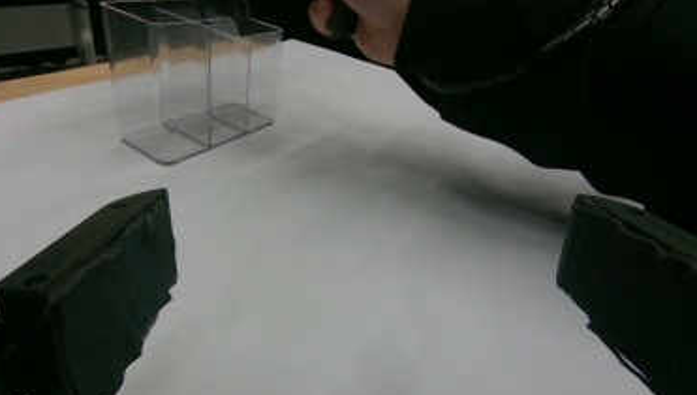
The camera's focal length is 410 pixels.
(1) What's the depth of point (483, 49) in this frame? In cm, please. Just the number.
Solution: 26.4
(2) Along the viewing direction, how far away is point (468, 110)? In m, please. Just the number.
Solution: 0.293
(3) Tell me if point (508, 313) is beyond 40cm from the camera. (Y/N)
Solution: N
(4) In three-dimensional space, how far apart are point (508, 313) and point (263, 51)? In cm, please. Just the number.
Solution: 26.3
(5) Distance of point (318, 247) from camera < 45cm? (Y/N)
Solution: Y
